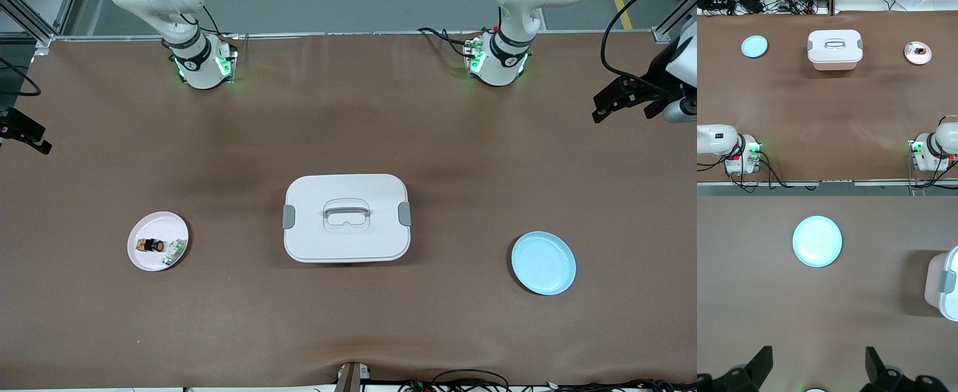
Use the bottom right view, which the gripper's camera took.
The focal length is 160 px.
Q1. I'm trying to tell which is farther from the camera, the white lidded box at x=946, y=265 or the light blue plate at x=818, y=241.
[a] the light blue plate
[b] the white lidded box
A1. a

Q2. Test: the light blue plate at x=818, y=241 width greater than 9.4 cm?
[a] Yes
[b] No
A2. a

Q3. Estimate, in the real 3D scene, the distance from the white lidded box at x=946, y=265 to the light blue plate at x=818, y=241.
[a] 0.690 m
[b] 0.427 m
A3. b

